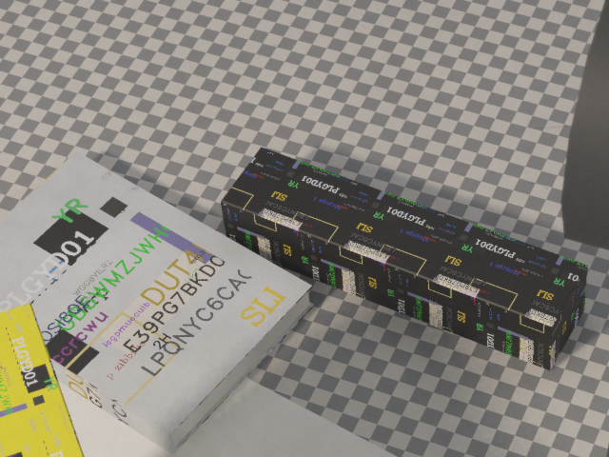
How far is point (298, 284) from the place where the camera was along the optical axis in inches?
41.37

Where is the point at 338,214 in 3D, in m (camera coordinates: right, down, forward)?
(0.019, -0.008, 1.053)

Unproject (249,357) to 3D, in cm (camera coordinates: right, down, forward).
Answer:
(-3.0, 7.0, 103.2)

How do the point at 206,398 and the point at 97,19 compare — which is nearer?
the point at 206,398

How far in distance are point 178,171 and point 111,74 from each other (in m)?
0.10

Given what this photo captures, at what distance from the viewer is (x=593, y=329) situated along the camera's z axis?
1.04 metres

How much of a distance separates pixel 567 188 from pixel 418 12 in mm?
764

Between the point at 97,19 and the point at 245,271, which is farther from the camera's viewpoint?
the point at 97,19

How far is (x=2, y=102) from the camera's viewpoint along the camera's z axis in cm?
118.5

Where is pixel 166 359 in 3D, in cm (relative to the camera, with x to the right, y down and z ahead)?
(-7.4, 7.0, 102.4)

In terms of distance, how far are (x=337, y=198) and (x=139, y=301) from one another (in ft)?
0.40

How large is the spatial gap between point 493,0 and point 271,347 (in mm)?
301

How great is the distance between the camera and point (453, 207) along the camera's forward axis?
3.621ft

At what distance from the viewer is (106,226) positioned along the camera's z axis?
3.570 feet

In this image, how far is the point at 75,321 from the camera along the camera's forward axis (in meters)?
1.04

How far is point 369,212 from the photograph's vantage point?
1.05m

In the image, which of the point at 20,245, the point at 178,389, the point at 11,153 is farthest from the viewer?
the point at 11,153

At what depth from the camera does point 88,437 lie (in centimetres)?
101.7

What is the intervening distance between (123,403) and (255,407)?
0.07m

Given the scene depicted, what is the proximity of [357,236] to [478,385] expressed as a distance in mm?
104

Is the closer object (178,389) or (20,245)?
(178,389)

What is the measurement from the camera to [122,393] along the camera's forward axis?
1.01m

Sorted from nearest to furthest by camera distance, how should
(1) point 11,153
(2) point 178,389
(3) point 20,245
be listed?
(2) point 178,389, (3) point 20,245, (1) point 11,153
